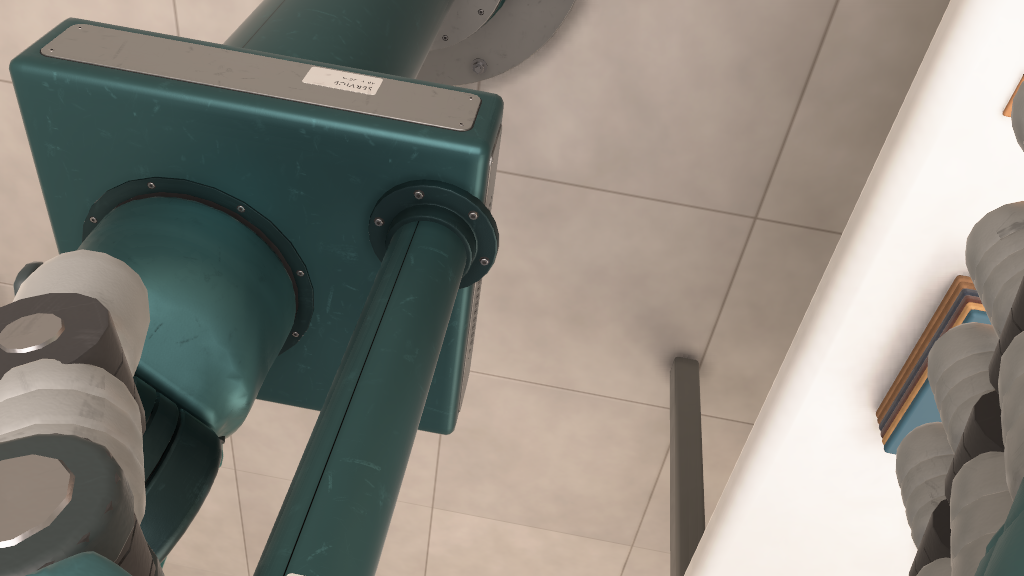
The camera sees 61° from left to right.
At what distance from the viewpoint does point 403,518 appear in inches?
86.68

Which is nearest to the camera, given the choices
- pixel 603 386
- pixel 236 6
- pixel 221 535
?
pixel 236 6

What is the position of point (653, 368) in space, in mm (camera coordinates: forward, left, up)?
(1755, -284, -162)

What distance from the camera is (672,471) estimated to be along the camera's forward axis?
5.017 feet

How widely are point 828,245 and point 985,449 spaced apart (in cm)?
147.5

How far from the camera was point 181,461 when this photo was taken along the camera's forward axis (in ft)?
1.642

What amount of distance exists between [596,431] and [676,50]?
0.884m

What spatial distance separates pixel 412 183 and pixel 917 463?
44.8 cm

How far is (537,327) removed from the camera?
1.728 meters

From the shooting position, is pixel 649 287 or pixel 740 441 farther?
pixel 740 441

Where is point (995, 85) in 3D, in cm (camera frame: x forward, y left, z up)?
(56.5, -31.3, 13.1)

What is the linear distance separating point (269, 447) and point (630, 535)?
896mm

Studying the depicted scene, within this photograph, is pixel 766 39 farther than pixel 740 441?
No

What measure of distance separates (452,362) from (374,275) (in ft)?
0.317

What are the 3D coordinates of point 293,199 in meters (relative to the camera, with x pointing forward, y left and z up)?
(0.596, 0.149, 0.060)

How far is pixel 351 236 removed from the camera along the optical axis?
0.609 metres

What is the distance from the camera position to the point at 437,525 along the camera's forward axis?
2.201 m

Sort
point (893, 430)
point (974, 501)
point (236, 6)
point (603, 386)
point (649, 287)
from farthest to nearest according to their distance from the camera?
1. point (603, 386)
2. point (649, 287)
3. point (236, 6)
4. point (893, 430)
5. point (974, 501)

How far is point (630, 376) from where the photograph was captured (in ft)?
5.834

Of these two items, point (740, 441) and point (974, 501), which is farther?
point (740, 441)

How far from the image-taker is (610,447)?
75.75 inches

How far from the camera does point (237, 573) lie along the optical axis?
248.3cm

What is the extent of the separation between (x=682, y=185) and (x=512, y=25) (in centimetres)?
40.4
